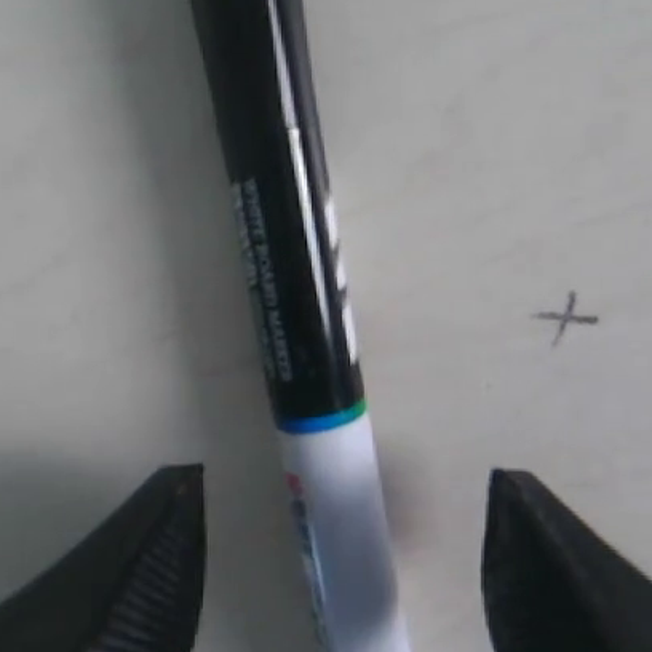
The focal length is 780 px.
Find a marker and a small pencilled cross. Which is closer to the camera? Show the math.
Marker: at (248, 10), depth: about 10.7 cm
Small pencilled cross: at (568, 317), depth: about 12.7 cm
Depths: 10.7 < 12.7
Closer to the camera: marker
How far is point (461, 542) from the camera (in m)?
0.137
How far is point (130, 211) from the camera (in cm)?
12.7
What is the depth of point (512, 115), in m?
0.120
